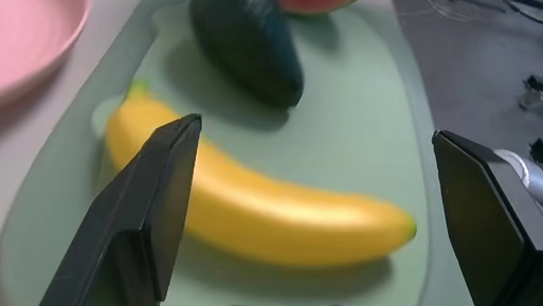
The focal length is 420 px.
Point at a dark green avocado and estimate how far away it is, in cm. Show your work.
Pixel: (241, 31)
Edge pixels: (212, 60), (286, 21)
Apparent size = sqrt((286 - 212)**2 + (60 - 21)**2) = 84 px
Physical size ~ 5.0 cm
Depth = focal length * physical size / apparent size = 420 * 5.0 / 84 = 25.0 cm
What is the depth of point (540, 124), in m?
1.806
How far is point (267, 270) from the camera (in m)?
0.181
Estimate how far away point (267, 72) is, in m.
0.239
